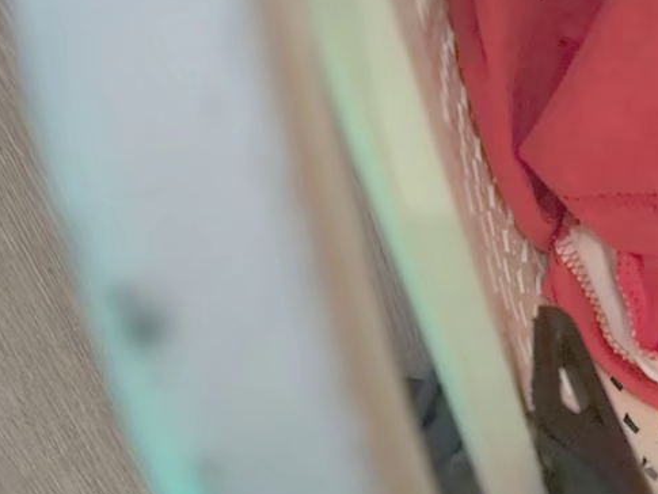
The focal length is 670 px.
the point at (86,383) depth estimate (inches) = 18.4
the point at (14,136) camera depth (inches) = 16.1
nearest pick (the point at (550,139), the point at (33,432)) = point at (550,139)
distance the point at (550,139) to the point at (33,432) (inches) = 17.4
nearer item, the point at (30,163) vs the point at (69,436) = point at (30,163)
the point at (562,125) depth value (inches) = 5.1
